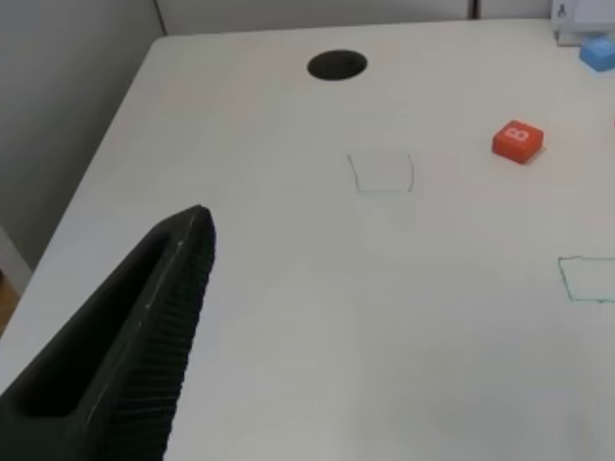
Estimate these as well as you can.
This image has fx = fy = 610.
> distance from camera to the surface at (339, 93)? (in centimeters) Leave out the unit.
56.4
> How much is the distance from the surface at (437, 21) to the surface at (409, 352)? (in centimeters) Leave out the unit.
42.3
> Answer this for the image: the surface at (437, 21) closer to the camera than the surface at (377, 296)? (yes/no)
no
